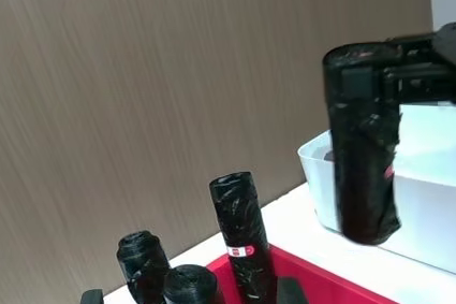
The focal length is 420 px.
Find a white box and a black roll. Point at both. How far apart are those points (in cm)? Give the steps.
White box: at (454, 161), depth ≈ 58.6 cm
Black roll: at (234, 196), depth ≈ 42.3 cm
Difference in the image plane ≈ 33.4 cm
Depth difference = 58.6 - 42.3 = 16.3 cm
Total distance = √(difference in the image plane² + depth difference²) = √(33.4² + 16.3²) = 37.2 cm
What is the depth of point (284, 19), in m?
0.659
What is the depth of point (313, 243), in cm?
57.6
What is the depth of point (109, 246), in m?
0.596
